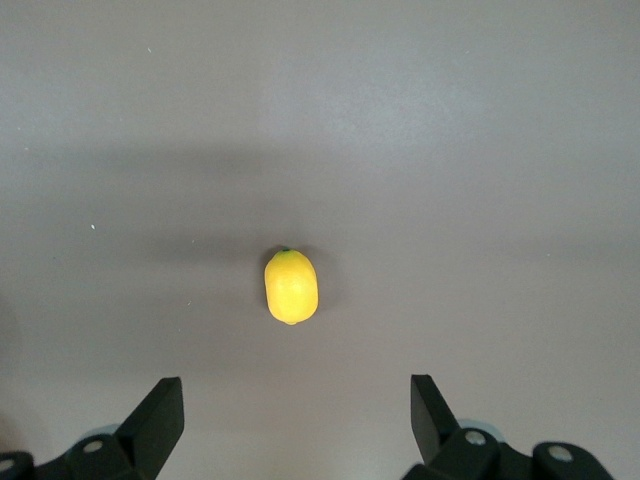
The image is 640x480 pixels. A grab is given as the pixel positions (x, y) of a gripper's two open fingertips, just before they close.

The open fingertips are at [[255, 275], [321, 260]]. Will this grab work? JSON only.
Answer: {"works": true}

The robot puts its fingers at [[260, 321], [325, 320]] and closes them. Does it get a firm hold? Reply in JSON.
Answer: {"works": false, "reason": "slips"}

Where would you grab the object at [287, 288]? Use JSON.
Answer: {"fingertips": [[259, 287], [325, 281]]}

